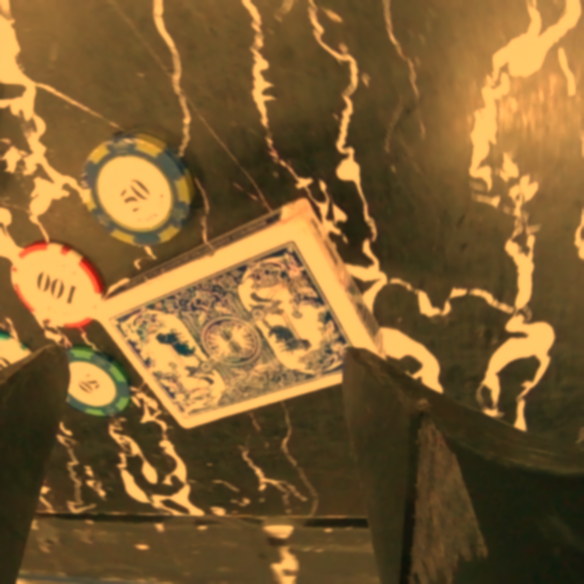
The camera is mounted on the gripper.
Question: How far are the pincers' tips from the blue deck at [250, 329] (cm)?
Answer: 4.3 centimetres

